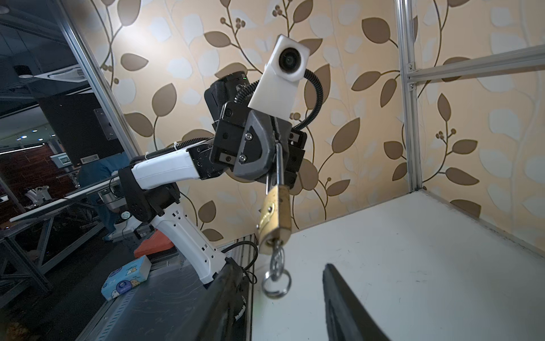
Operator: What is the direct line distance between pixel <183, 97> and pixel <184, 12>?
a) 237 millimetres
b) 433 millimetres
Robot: a
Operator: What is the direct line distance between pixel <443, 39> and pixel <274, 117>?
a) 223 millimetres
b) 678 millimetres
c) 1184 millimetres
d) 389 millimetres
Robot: b
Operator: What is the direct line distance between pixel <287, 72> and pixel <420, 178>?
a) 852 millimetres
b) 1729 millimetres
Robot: a
